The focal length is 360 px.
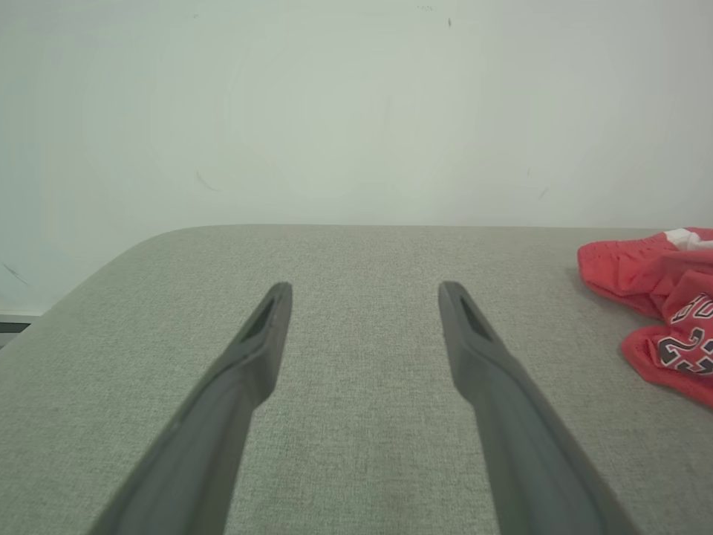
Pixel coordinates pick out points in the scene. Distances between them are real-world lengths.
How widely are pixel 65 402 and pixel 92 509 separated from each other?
3.58 inches

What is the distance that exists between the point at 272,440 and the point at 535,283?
268 mm

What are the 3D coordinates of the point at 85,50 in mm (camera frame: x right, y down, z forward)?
(-426, -343, 563)

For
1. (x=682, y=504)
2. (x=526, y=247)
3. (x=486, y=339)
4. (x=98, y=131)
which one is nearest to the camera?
(x=486, y=339)

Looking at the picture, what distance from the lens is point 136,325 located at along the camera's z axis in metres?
0.305

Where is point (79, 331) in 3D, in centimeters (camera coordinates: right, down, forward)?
(-23.9, 5.5, 30.5)

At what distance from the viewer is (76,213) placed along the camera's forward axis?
0.683 meters

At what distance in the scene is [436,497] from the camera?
17.9cm

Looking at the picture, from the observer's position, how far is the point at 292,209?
2.169ft

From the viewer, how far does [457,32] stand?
0.529 m

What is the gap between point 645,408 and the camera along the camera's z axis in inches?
8.47

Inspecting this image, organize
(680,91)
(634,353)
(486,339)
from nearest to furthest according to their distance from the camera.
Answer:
(486,339) → (634,353) → (680,91)

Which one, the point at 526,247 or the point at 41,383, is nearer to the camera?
the point at 41,383

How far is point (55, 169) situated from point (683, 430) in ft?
2.988

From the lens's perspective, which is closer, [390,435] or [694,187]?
[390,435]

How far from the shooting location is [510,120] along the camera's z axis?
0.578 m

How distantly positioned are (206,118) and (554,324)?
594mm

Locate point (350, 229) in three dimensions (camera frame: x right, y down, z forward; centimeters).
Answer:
(-0.6, -5.0, 47.2)

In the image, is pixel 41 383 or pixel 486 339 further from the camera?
pixel 41 383

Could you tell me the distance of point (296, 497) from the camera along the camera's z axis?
7.16 inches

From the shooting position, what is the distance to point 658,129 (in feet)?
1.853

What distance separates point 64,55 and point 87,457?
0.656 m

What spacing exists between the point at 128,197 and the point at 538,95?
2.382ft
